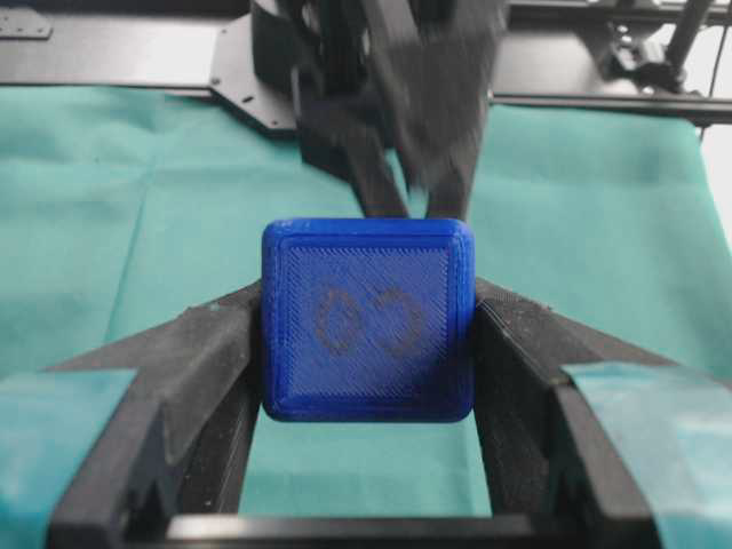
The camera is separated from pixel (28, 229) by 21 inches.
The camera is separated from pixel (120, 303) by 20 inches.
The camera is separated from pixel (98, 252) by 21 inches.
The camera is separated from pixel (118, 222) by 22 inches.
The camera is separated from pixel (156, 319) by 19 inches.
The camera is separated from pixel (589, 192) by 23 inches.
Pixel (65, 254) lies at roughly 21 inches from the camera.
